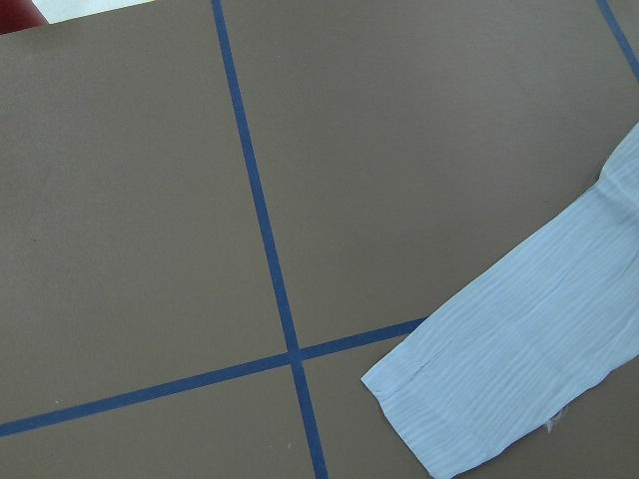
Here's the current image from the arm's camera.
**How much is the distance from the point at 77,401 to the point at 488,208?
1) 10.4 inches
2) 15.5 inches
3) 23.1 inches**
2

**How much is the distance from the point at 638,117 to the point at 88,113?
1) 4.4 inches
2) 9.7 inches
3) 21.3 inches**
3

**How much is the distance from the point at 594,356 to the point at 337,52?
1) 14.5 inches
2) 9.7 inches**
1

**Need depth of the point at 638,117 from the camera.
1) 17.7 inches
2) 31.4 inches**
1

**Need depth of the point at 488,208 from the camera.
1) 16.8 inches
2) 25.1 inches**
1

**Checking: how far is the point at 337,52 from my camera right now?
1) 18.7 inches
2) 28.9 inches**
1

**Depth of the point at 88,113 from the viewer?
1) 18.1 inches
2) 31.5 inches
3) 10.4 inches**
1

